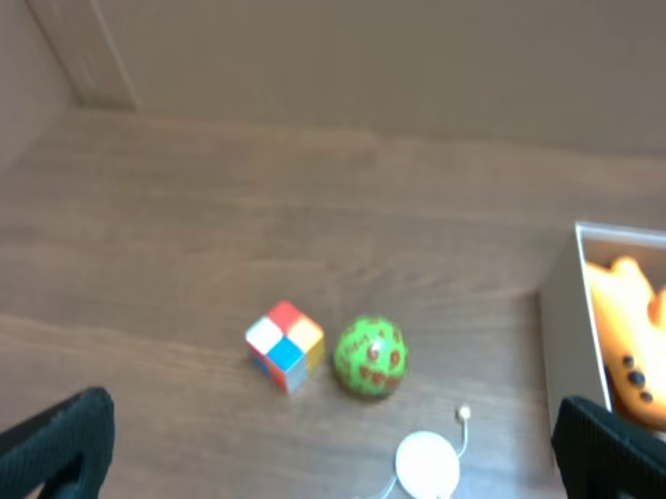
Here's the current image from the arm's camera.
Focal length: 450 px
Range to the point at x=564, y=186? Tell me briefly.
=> The point at x=564, y=186 sits about 582 mm away.
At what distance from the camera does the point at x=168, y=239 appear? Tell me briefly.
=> 541 mm or so.
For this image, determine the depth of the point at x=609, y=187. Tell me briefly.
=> The camera is 577 mm from the point at x=609, y=187.
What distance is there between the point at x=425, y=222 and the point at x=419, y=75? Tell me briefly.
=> My estimate is 195 mm.
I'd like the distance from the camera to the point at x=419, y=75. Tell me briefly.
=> It's about 579 mm away.
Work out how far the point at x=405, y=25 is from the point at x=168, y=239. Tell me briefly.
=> Estimated: 380 mm.
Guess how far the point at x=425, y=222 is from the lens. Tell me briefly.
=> Somewhere near 547 mm.
